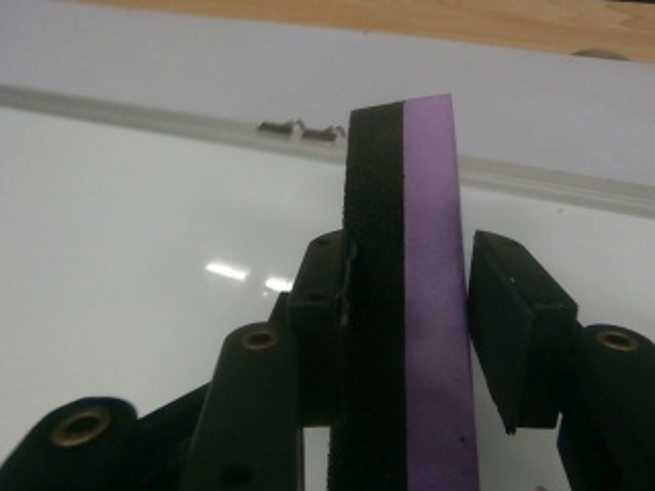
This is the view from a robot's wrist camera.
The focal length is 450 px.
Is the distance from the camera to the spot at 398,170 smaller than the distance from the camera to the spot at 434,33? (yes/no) yes
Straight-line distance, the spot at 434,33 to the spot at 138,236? about 244 mm
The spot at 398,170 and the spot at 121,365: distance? about 142 mm
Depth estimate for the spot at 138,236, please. about 221 mm
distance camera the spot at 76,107 about 284 mm
